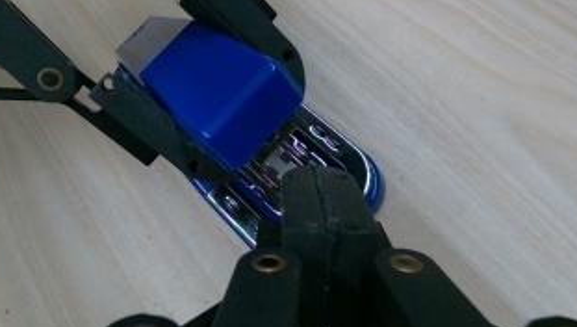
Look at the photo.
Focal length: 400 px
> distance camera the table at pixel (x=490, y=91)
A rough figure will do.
17 cm
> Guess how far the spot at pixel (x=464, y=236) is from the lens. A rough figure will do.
15 cm
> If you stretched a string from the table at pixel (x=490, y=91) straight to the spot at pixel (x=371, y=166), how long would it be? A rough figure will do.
6 cm
